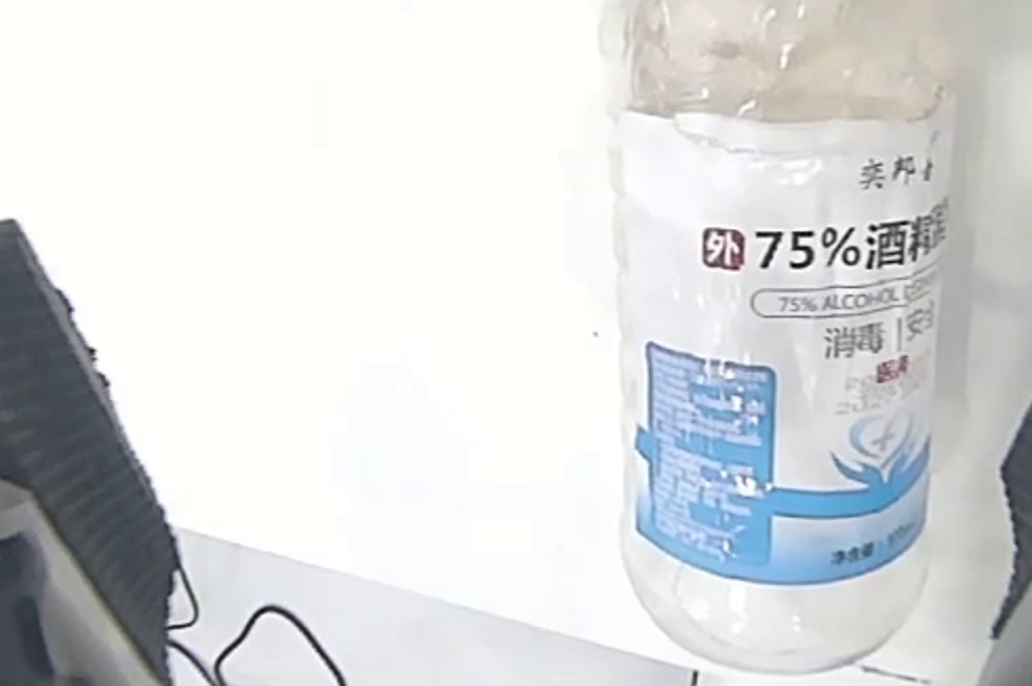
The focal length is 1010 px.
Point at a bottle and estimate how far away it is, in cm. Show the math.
Location: (780, 51)
Edges: (615, 193), (950, 184)
Size in the image = √((950 - 615)² + (193 - 184)²) = 335 px
Actual size ≈ 5.8 cm
Depth = focal length · actual size / size in the image = 1010 · 5.8 / 335 = 17.5 cm
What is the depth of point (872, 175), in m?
0.17
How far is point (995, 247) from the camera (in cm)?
22.2
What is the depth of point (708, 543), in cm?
19.3
